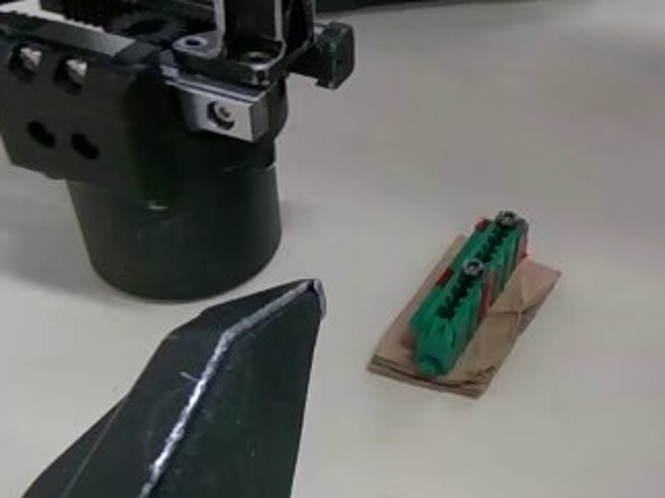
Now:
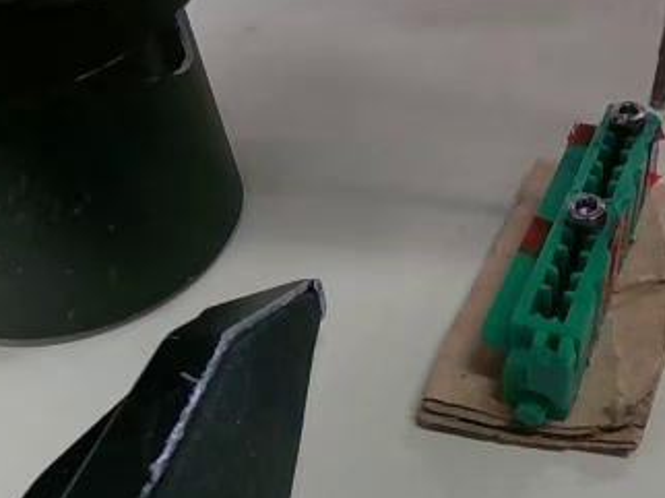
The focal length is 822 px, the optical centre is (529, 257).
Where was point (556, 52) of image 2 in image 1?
[485, 169]
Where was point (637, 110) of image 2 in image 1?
[513, 216]
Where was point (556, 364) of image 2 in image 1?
[441, 341]
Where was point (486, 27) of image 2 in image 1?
[444, 146]
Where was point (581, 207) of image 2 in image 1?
[470, 265]
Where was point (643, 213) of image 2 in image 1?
[513, 274]
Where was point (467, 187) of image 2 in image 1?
[415, 246]
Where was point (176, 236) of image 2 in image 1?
[246, 253]
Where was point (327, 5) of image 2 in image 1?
[344, 116]
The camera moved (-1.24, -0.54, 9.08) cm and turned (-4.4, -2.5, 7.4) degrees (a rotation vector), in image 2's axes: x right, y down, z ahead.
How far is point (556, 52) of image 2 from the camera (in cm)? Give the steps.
Same point in image 1: (485, 169)
Lens distortion: small
Without the rotation = (485, 169) rotated by (4.4, 2.5, -7.4) degrees = (505, 109)
Parallax in y = 109 − 52 = 57 px
Pixels from centre = 109 − 257 = -148 px
Depth = (focal length × move down − pixels from centre × move ahead) / parallax = (822 × (-0.54) − (-148) × 9.08) / 57 = (-443.88 − (-1343.84)) / 57 = 899.96 / 57 = 15.8 cm
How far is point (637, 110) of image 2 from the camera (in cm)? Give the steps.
Same point in image 1: (513, 216)
Lens distortion: small
Without the rotation = (513, 216) rotated by (4.4, 2.5, -7.4) degrees = (540, 153)
Parallax in x = 540 − 637 = -97 px
Pixels from centre = 540 − 529 = 11 px
Depth = (focal length × move right − pixels from centre × move ahead) / parallax = (822 × (-1.24) − 11 × 9.08) / (-97) = (-1019.28 − 99.88) / (-97) = -1119.16 / (-97) = 11.5 cm
